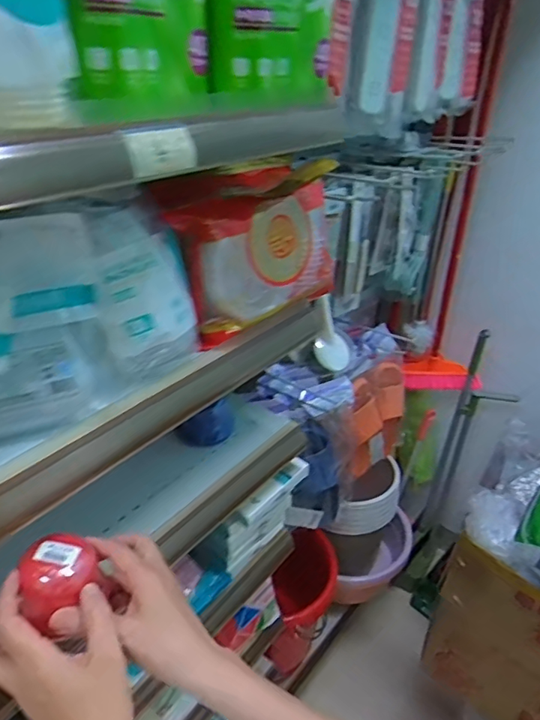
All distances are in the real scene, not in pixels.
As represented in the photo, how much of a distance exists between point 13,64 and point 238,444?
1.804ft

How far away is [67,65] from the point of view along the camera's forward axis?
341mm

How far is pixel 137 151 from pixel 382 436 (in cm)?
106.7

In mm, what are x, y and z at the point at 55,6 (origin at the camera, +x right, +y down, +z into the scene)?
(-129, -213, 317)

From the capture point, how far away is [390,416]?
50.83 inches

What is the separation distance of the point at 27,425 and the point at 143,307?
0.141 meters

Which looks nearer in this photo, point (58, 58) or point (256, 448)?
point (58, 58)

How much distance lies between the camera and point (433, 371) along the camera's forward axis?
5.138 feet

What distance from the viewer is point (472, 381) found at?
162.9 centimetres

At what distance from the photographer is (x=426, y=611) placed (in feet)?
5.866

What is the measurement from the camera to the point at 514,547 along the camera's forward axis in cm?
97.1

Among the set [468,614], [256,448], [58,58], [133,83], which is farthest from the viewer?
[468,614]

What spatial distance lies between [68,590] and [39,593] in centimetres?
2.2

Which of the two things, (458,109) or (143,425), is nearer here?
(143,425)

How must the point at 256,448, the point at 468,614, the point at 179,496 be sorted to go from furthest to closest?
the point at 468,614, the point at 256,448, the point at 179,496

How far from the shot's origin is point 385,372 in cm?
123.6

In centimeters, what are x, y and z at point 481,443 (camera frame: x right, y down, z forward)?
(68.1, 27.0, 169.3)

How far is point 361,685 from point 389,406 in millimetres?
1075

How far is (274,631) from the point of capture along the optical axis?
1.045m

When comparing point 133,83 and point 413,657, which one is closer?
point 133,83

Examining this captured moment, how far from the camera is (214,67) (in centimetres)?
46.1

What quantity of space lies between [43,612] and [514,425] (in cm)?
117.7

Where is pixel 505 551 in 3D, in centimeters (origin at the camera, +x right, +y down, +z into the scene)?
(44.6, 36.3, 99.3)
